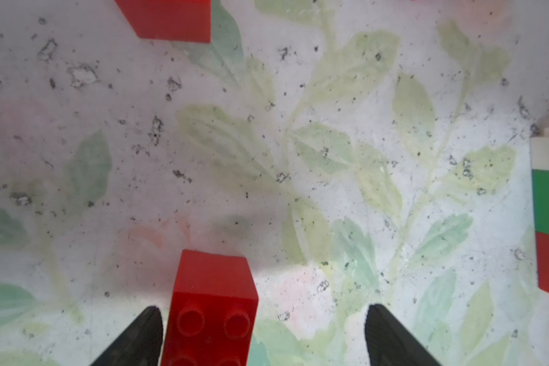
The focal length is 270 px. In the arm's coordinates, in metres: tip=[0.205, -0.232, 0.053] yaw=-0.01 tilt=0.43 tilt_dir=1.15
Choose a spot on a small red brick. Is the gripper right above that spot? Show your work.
Small red brick: pixel (210, 320)
Where the gripper would land: (251, 267)
Error right in the image ≈ -0.020 m
Error up in the image ≈ 0.002 m
Image right, in the arm's axes = (cos(yaw), sin(yaw)) = (cos(-0.01), sin(-0.01)) = (1.000, -0.010)
Image up, in the arm's axes = (-sin(yaw), cos(yaw)) = (0.010, 1.000)
Move = error right · image right + error up · image up = -0.020 · (1.000, -0.010) + 0.002 · (0.010, 1.000) = (-0.020, 0.002) m
Target = tip + move = (0.205, -0.232) + (-0.020, 0.002) = (0.185, -0.230) m
Distance to move = √((-0.020)² + 0.002²) = 0.02010 m
Lined up (within 0.02 m)? 0.02010 ≥ 0.02, so no
